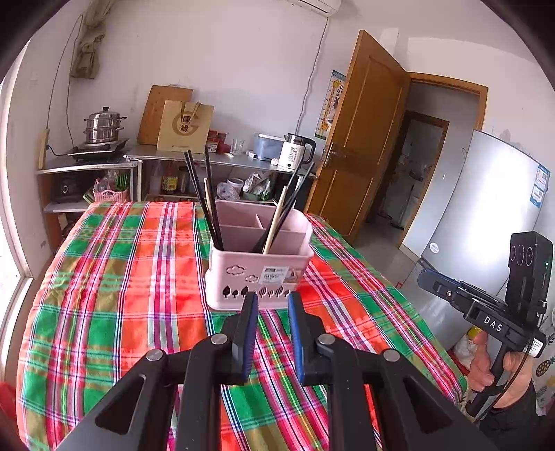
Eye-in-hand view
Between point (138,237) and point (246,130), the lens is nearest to point (138,237).
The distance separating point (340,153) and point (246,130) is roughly 72.2 centimetres.
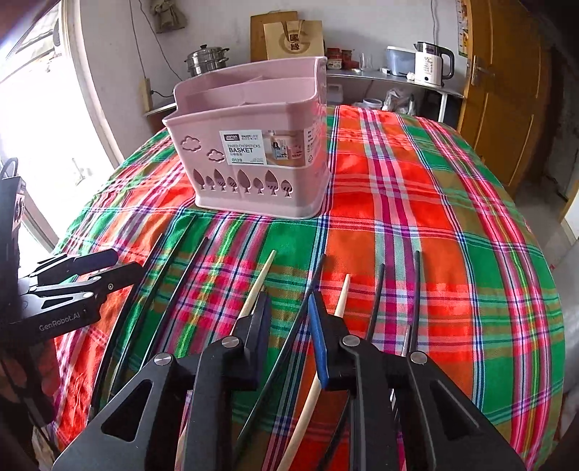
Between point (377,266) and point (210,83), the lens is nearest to point (377,266).
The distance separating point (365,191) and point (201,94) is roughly 20.2 centimetres.
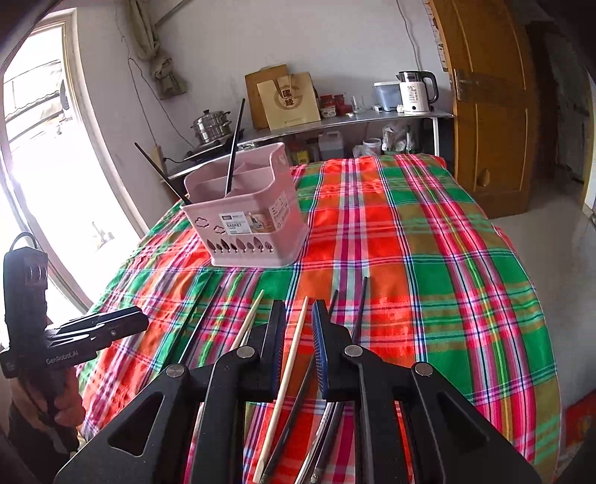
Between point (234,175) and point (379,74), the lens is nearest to point (234,175).
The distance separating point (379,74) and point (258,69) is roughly 81.5 centimetres.
